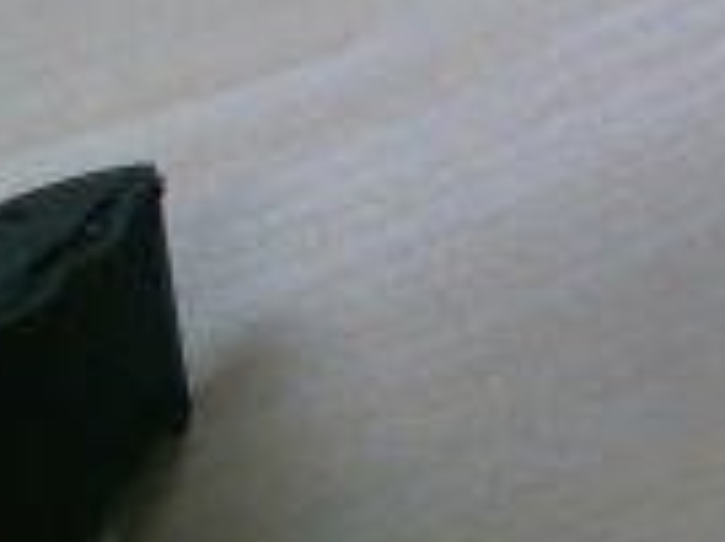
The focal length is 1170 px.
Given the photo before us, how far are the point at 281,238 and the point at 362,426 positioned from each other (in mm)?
19

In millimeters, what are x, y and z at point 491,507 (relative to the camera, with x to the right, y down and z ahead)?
(11, 19, 98)

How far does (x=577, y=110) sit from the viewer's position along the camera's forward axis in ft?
0.358

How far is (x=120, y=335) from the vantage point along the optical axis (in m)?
0.086

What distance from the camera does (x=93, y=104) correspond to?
12.0 centimetres

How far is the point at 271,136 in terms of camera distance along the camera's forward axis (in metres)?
0.115

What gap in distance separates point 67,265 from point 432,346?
0.035 m

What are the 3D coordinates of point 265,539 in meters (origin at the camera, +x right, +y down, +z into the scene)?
(-0.007, 0.022, 0.101)

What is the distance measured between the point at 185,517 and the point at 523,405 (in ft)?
0.096

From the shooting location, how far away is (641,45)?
4.34 inches

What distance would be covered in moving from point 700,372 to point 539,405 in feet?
0.046

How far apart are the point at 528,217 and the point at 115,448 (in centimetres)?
4.1

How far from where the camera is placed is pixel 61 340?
79mm

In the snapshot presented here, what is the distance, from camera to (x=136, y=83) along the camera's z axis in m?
0.120

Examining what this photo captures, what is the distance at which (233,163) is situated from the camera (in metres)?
0.114

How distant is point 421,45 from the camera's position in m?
0.115

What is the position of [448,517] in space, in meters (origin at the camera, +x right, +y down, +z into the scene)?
(0.007, 0.020, 0.099)

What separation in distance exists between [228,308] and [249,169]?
0.014 meters
